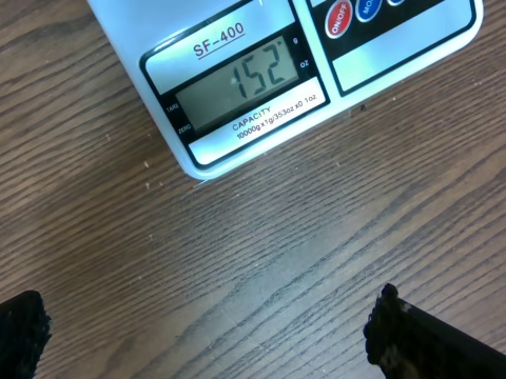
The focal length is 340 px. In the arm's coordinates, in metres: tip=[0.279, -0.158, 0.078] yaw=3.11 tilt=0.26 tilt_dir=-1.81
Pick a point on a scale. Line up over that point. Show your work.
Scale: pixel (248, 68)
Where the gripper would land: (204, 221)
Error right in the image ≈ 0.018 m
Error up in the image ≈ 0.075 m
Image right, in the arm's axes = (cos(yaw), sin(yaw)) = (cos(3.11), sin(3.11)) = (-1.000, 0.032)
Image up, in the arm's axes = (-sin(yaw), cos(yaw)) = (-0.032, -1.000)
Move = error right × image right + error up × image up = 0.018 × (-1.000, 0.032) + 0.075 × (-0.032, -1.000) = (-0.020, -0.074) m
New position = tip + move = (0.279, -0.158) + (-0.020, -0.074) = (0.259, -0.232) m
Distance to move = √((-0.020)² + (-0.074)²) = 0.077 m
Lined up to begin with (within 0.02 m)? 0.077 ≥ 0.02, so no
